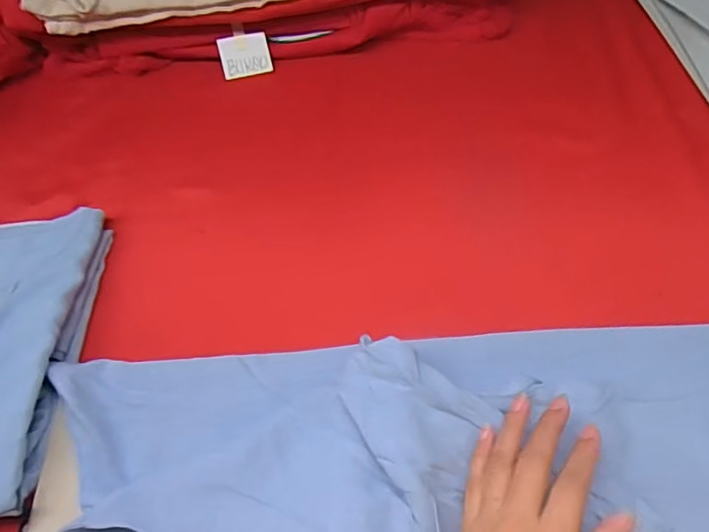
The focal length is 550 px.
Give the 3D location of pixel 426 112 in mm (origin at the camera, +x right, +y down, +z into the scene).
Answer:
(78, -165, 590)

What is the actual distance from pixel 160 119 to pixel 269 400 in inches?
13.73

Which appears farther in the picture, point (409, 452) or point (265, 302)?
point (265, 302)

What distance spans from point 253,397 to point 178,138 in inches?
12.19

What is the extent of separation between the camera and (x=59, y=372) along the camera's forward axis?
1.420 feet

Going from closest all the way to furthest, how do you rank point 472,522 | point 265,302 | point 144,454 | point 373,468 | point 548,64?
point 472,522 < point 373,468 < point 144,454 < point 265,302 < point 548,64

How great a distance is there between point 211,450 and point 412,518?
150 millimetres

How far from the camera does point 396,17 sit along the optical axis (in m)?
0.587

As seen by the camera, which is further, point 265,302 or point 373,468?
point 265,302

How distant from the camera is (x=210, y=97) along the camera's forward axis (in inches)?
24.23

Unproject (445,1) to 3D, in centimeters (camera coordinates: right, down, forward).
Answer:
(9.7, -28.1, 58.3)

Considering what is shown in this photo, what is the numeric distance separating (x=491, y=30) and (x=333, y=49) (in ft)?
0.570

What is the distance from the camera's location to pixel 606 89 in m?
0.550

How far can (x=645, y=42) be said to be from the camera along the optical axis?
562 millimetres

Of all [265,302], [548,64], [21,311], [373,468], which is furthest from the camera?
[548,64]

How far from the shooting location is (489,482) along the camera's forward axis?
32.9 cm

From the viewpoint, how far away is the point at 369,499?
1.153 feet

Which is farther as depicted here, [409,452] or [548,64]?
[548,64]

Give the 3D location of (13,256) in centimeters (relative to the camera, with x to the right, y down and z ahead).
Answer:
(-29.2, -0.8, 49.5)

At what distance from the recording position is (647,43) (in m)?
0.561

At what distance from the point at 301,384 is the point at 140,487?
0.415 ft

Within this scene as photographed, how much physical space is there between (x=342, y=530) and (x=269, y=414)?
100 mm

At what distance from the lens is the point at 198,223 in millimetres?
536
